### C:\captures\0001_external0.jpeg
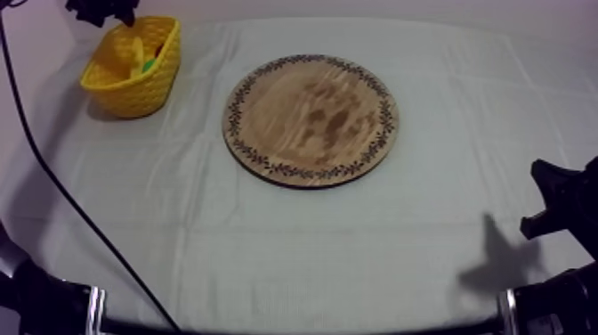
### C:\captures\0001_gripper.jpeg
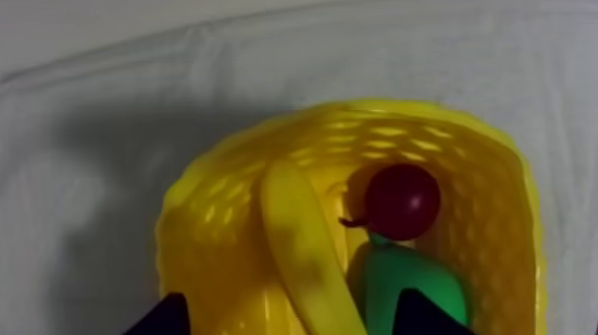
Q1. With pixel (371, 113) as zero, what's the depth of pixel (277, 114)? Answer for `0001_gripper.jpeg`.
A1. 11.0cm

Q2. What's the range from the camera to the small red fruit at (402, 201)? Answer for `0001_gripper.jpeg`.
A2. 26.7cm

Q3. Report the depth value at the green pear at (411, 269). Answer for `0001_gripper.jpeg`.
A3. 25.6cm

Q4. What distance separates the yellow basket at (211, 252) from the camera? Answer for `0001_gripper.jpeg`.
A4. 23.0cm

